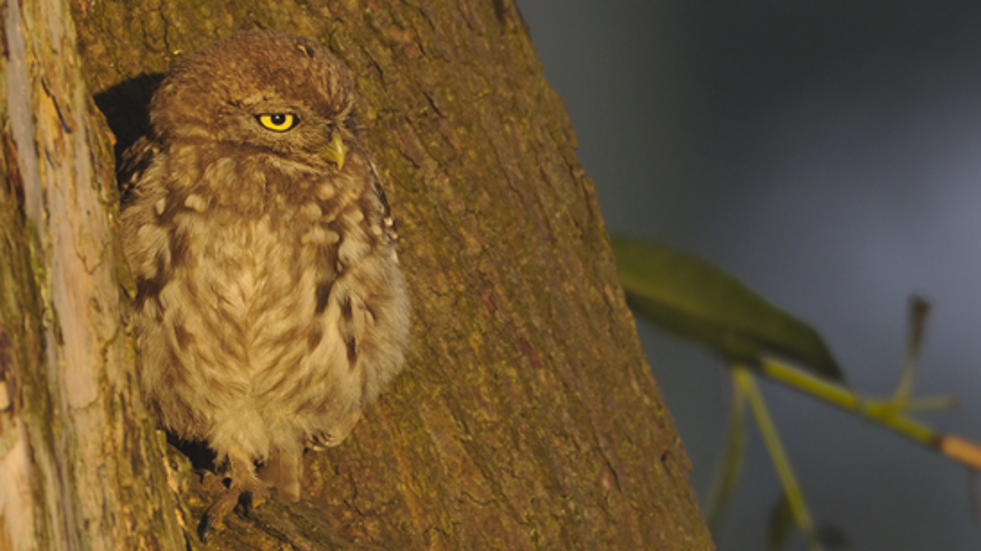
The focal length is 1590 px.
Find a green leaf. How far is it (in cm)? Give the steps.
Pixel: (714, 307)
Opposite edges: (614, 255), (843, 376)
Size in the image = sqrt((843 - 614)^2 + (376 - 255)^2) = 259 px
True size ≈ 10.5 cm
Depth = focal length * true size / size in the image = 1590 * 10.5 / 259 = 64.5 cm
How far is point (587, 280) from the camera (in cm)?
52.5
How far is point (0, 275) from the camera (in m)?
0.381
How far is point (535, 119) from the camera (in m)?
0.526
